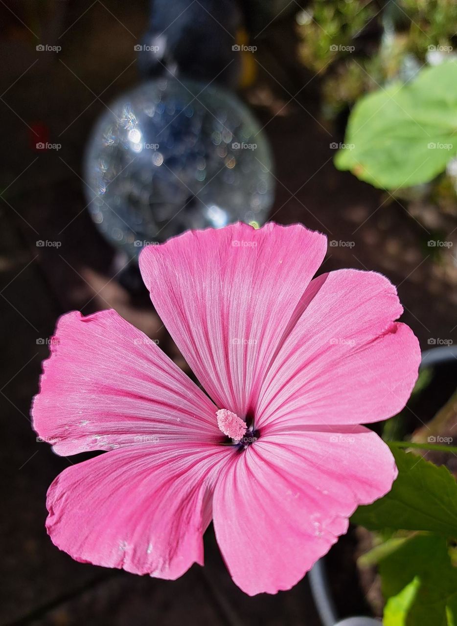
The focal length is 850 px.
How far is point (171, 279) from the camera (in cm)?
18.4
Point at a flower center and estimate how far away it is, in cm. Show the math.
Location: (237, 428)
Edge pixels: (216, 411), (253, 442)
Size in the image = sqrt((253 - 216)^2 + (442 - 411)^2) = 48 px
Real size: about 1.0 cm
Depth = focal length * real size / size in the image = 850 * 1.0 / 48 = 17.7 cm
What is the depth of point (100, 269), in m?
0.394
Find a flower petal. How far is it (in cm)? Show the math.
Location: (232, 300)
Edge pixels: (203, 386), (265, 225)
Size in the image = sqrt((265 - 203)^2 + (386 - 225)^2) = 173 px
Real size: about 3.7 cm
Depth = focal length * real size / size in the image = 850 * 3.7 / 173 = 18.2 cm
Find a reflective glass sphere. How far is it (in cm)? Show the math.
Location: (174, 165)
Edge pixels: (86, 183), (266, 144)
Size in the image = sqrt((266 - 86)^2 + (183 - 144)^2) = 184 px
Real size: about 8.1 cm
Depth = focal length * real size / size in the image = 850 * 8.1 / 184 = 37.4 cm
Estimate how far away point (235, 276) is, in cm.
18.1
